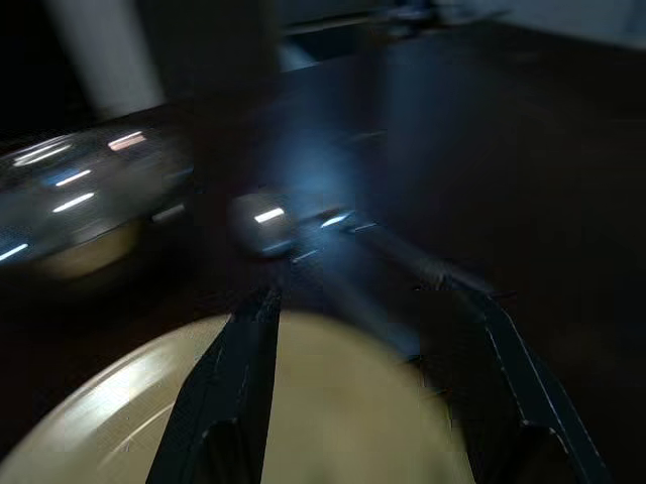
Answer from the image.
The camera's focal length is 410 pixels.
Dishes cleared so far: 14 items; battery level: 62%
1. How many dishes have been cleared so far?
14 items
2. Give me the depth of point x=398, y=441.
185 millimeters.
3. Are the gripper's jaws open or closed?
The gripper is open, with a wide gap between its two jaws.
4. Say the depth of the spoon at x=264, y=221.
330 millimeters.
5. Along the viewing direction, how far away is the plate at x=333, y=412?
201 millimeters.
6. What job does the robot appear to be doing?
Possibly picking up a spoon
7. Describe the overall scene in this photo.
A dark, motion-blurred view shows two black gripper fingers above a dark tabletop. A pale yellowish round dish sits at the bottom, with a shiny metallic rounded object on the left and what looks like a metal spoon near the middle. The background is dim, with a few lighter patches along the top.
